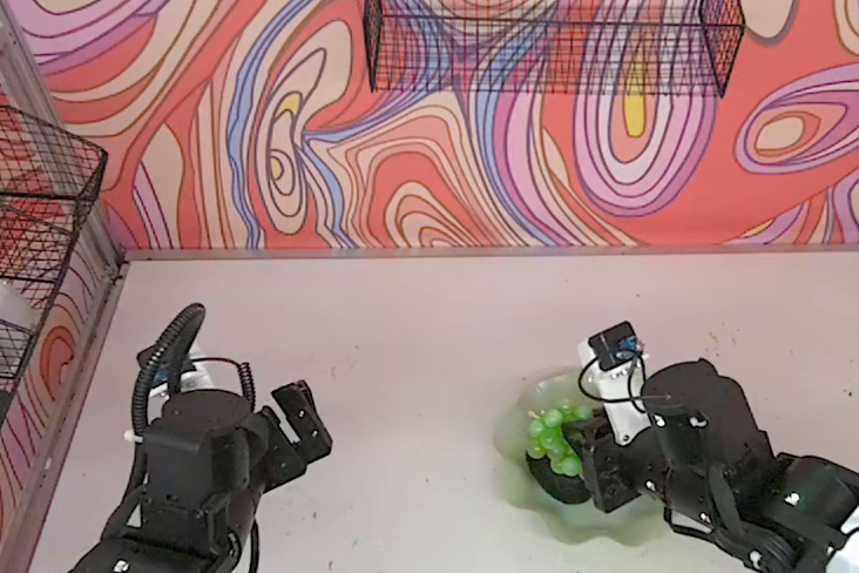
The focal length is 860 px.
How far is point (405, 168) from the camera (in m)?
1.168
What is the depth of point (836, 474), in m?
0.582
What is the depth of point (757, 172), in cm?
119.4
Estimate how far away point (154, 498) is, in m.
0.561
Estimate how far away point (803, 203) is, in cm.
124.1
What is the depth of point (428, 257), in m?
1.278
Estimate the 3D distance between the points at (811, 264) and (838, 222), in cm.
7.2
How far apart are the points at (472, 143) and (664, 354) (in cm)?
37.9
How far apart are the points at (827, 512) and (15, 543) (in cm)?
89.3
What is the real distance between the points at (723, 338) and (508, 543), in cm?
43.1
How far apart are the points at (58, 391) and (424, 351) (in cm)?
48.6
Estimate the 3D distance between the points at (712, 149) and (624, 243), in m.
0.195
